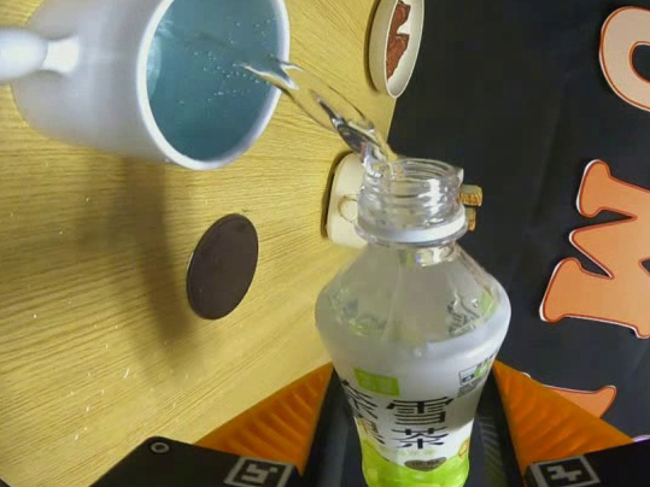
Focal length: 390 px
Q: distance between pixel x=482, y=263 and the dark round coaster at x=222, y=267? Reply in plain English. Around 21.6 inches.
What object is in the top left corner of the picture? It is a white mug with a handle.
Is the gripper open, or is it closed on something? It is closed around a plastic bottle.
Find the real distance, not the image one, between pixel x=175, y=283 and the white cup at x=141, y=62. Reply in plain English. That's roughly 8.6 inches.
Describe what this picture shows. A gripper with orange fingers tips a clear plastic bottle so that liquid pours into a mug on a wooden table, with a dark disc, a small dish and a black backdrop with orange letters nearby.
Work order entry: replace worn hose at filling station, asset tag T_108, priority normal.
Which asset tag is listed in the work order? T_108
Which sits in front relative to the camera, the white cup at x=141, y=62 or the dark round coaster at x=222, y=267? Reply in plain English. Should be the white cup.
Guess how far pixel x=555, y=104 is from the lens. Reply in plain English. It's 24.5 inches away.
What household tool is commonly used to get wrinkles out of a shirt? A clothes iron
